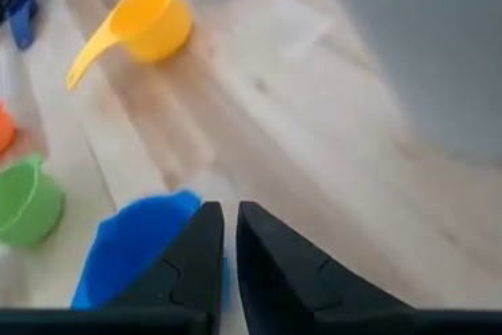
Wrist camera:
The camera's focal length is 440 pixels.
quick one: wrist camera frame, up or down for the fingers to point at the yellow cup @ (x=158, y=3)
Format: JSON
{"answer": "up"}
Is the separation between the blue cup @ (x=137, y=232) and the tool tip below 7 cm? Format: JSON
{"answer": false}
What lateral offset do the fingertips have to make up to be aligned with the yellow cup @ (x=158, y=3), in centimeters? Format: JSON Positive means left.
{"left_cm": 4.1}
